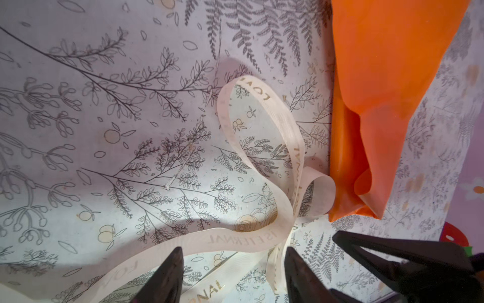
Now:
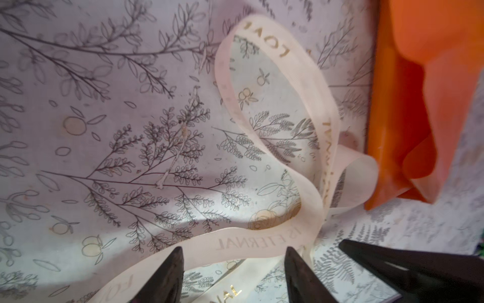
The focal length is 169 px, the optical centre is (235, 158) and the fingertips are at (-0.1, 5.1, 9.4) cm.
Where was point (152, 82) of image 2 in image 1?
[171, 110]
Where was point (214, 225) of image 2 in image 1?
[206, 224]
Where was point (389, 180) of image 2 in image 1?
[346, 197]
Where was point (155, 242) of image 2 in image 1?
[157, 235]
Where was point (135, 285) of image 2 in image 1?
[140, 267]
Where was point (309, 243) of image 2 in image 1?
[282, 244]
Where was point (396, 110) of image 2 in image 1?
[348, 143]
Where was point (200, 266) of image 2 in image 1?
[192, 260]
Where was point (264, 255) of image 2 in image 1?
[245, 251]
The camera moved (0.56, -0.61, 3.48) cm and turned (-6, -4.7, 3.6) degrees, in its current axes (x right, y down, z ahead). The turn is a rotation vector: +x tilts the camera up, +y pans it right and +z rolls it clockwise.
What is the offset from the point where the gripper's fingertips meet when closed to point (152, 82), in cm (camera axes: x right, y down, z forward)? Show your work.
Match in image 1: (171, 110)
Lens distortion: small
Corrected for the turn = (171, 110) rotated by (6, 4.7, -3.6) degrees = (181, 96)
Shift in x = 181 − 152 = 29 px
Pixels from centre = 181 − 235 = -54 px
Depth = (focal length × move right − pixels from centre × move ahead) ÷ shift = (169 × 0.56 − (-54) × 3.48) ÷ 29 = (94.64 − (-187.92)) ÷ 29 = 282.56 ÷ 29 = 9.7 cm
Right of the camera ≈ -4.8 cm
Down from the camera ≈ -4.1 cm
From the fingertips = (right, down, depth) − fingertips = (-4.8, -4.1, 9.7) − (-0.1, 5.1, 9.4) = (-4.7, -9.2, 0.3) cm
Between the fingers? no
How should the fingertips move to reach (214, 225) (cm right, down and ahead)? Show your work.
Match in image 1: (206, 224)
Lens distortion: small
Corrected for the turn = (206, 224) rotated by (6, 4.7, -3.6) degrees = (224, 205)
Shift in y = 205 − 225 = -20 px
Pixels from centre = 205 − 158 = 47 px
Depth = (focal length × move down − pixels from centre × move ahead) ÷ shift = (169 × (-0.61) − 47 × 3.48) ÷ (-20) = (-103.09 − 163.56) ÷ (-20) = -266.65 ÷ (-20) = 13.3 cm
Right of the camera ≈ -1.6 cm
Down from the camera ≈ 4.9 cm
From the fingertips = (right, down, depth) − fingertips = (-1.6, 4.9, 13.3) − (-0.1, 5.1, 9.4) = (-1.5, -0.2, 3.9) cm
Between the fingers? no
